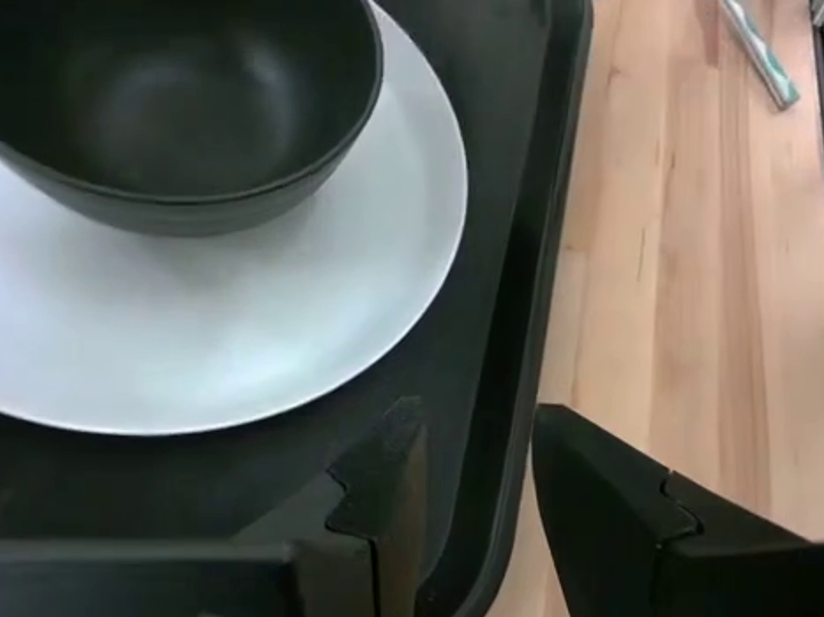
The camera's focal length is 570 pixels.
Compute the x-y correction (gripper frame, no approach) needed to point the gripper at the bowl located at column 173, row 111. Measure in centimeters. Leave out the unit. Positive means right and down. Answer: -12.8, -5.7
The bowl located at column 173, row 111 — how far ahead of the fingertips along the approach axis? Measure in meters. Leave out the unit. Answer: 0.181
